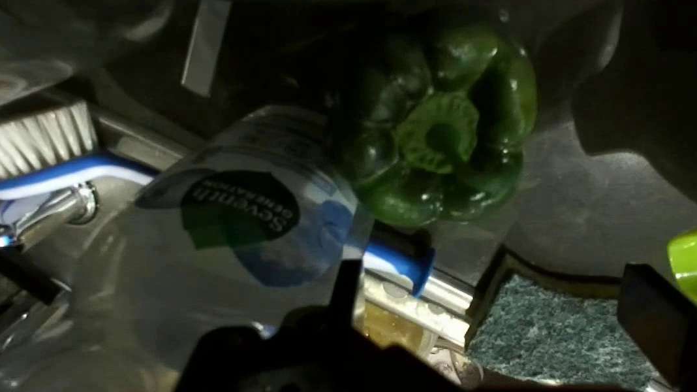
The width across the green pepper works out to 7cm.
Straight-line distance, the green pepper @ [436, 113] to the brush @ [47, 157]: 20cm.
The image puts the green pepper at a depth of 17cm.
